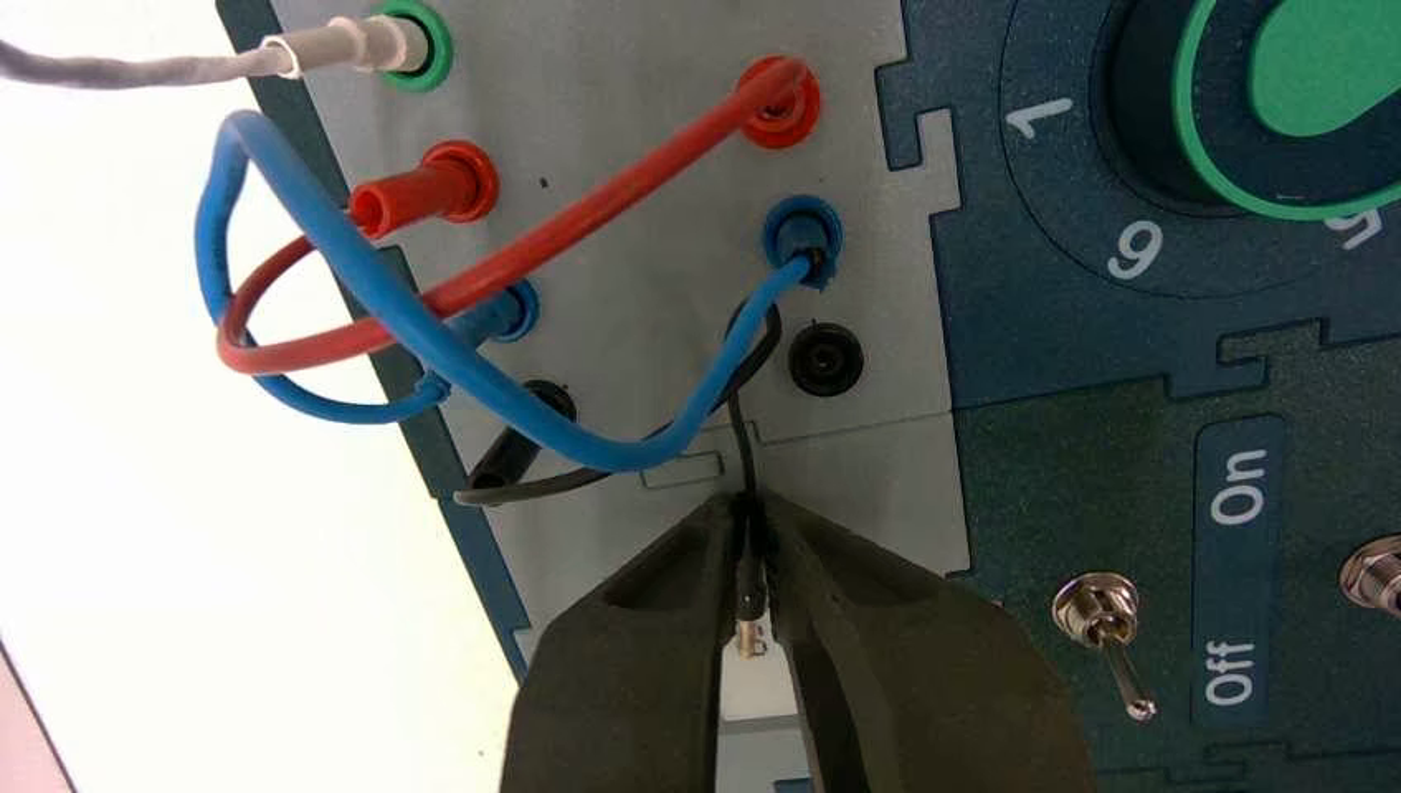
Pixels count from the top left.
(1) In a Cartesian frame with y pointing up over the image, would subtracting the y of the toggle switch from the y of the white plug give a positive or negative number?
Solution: positive
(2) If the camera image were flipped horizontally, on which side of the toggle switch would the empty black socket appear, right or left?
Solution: right
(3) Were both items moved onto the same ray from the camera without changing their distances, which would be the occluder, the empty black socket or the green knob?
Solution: the green knob
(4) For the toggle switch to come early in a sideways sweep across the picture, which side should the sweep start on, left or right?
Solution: right
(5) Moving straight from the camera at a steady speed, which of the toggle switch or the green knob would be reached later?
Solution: the toggle switch
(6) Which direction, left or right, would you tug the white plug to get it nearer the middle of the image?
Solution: right
